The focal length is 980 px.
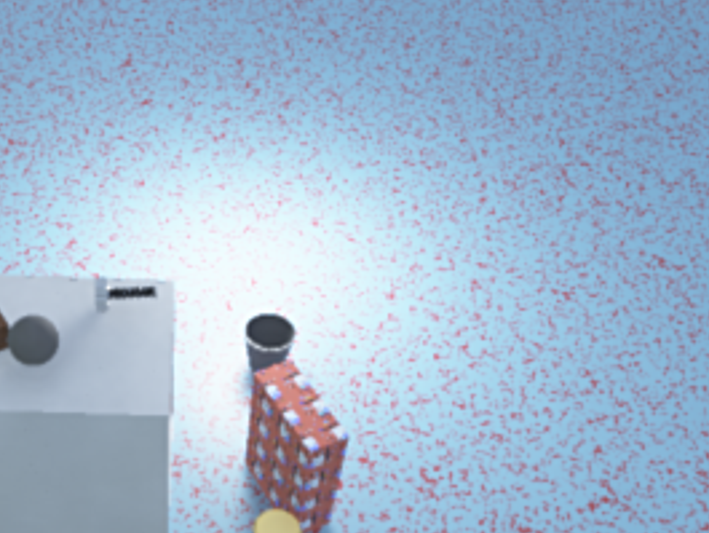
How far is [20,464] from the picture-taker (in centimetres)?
122.8

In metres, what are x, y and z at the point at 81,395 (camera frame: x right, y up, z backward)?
(-0.342, -0.161, -1.193)

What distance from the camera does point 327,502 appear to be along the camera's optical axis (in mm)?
1405

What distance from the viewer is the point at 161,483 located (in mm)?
1282

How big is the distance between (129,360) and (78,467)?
160 millimetres

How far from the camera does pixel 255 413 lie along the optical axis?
1413 millimetres

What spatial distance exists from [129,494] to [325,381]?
0.47m

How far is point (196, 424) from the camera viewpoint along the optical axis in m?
1.55

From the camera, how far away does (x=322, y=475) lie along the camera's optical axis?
52.94 inches

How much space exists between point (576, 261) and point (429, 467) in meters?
0.62

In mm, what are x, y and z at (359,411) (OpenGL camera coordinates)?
(9, -240, -1629)

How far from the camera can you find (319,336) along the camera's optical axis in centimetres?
174.7

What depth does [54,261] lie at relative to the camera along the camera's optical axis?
1.80 m
